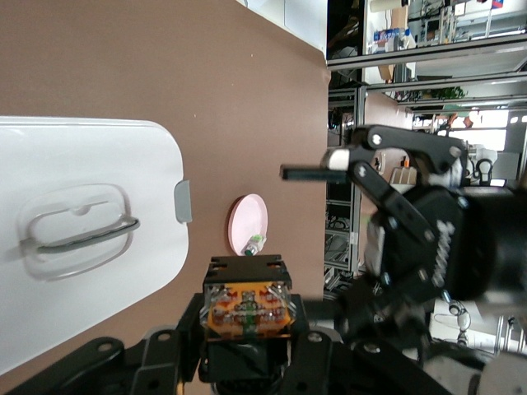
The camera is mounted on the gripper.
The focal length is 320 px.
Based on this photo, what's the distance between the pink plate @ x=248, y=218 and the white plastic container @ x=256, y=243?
0.087 m
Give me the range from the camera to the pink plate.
0.907 m
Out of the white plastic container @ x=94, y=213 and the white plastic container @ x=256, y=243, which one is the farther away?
the white plastic container @ x=256, y=243
